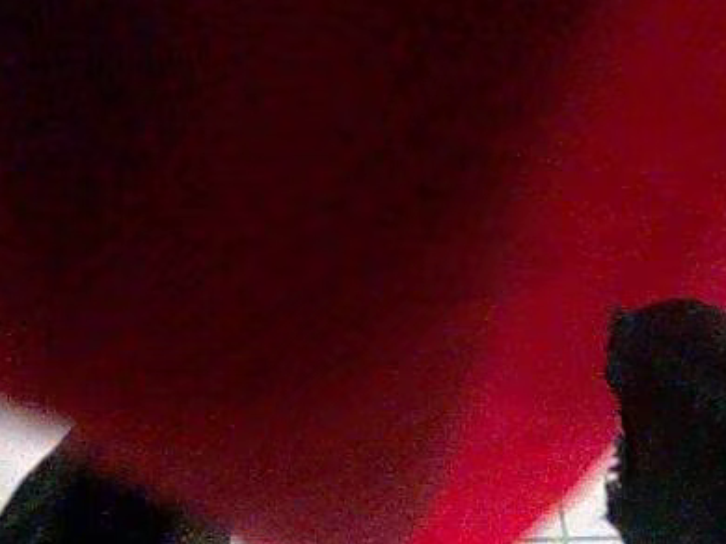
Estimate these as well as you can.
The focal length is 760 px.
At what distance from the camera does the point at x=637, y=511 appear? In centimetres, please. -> Roughly 8.9cm.
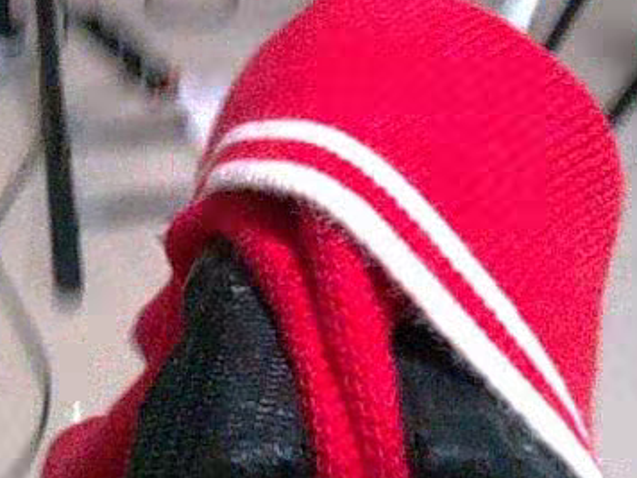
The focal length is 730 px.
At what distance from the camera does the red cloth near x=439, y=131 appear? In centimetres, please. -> Roughly 7.3cm.
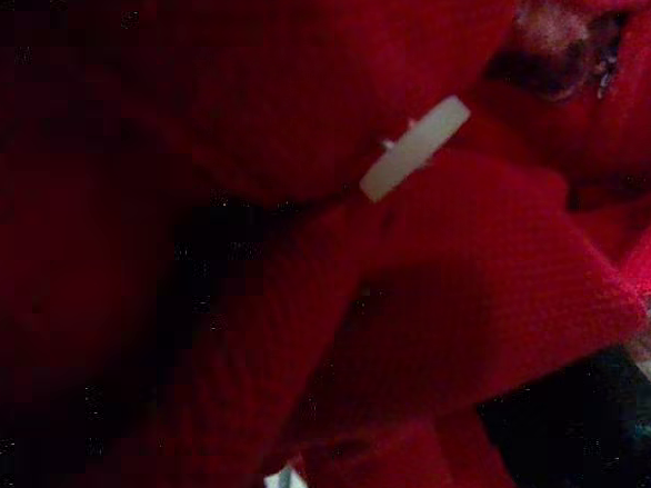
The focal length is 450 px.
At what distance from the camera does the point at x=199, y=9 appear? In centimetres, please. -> Roughly 7.5cm.
